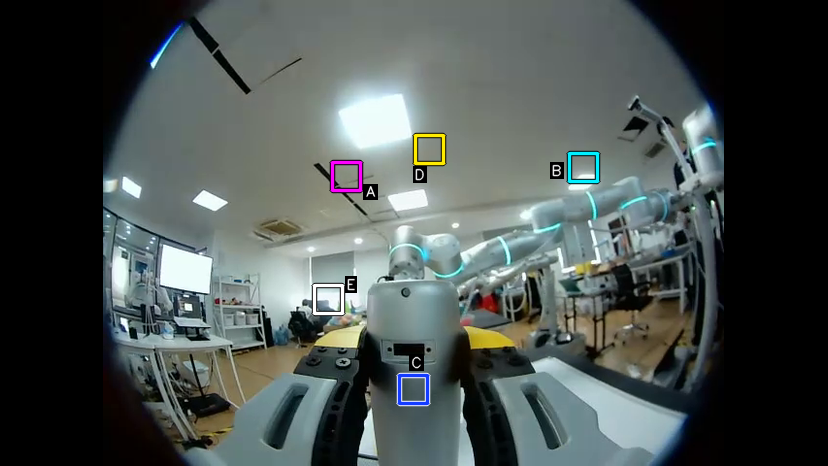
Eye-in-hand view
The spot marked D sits eight feet from the camera.
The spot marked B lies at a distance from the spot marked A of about thirteen feet.
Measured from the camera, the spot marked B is nine feet away.
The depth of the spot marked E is fifteen feet.
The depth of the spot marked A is eight feet.
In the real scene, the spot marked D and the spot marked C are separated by eight feet, point to point.
